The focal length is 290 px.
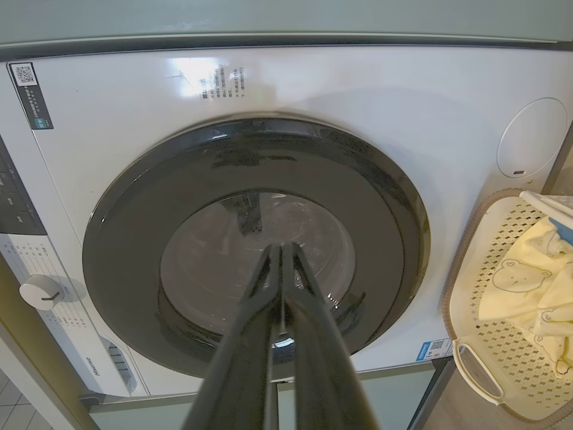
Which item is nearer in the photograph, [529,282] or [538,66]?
[538,66]

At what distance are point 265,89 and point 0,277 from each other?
442 mm

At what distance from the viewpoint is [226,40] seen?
0.912 feet

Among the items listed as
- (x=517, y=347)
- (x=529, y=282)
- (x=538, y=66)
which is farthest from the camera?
(x=517, y=347)

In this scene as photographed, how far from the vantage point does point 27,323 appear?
425 mm

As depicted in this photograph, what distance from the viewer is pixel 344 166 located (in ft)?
1.01

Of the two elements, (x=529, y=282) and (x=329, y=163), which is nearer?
(x=329, y=163)

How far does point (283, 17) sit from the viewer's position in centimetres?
27.2

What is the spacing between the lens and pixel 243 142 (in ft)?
0.93

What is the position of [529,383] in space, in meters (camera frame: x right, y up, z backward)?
(0.352, -0.244, -0.399)

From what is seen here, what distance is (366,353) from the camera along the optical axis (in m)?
0.56

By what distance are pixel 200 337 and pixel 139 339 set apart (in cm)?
9.1

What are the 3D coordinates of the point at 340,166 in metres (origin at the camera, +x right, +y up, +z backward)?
(0.057, 0.051, -0.309)

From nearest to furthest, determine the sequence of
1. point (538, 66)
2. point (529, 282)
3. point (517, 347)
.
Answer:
point (538, 66) → point (529, 282) → point (517, 347)

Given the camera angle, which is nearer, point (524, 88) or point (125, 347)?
point (524, 88)

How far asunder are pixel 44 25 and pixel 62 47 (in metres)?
0.02

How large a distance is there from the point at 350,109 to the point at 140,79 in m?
0.22

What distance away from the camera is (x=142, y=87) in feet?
0.92

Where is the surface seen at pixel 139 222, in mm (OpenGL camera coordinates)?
(-172, -9, -332)

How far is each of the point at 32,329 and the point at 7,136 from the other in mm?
324

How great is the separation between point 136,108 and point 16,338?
41.4cm

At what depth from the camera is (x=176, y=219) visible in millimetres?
347

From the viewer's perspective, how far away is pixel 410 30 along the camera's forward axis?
0.965ft
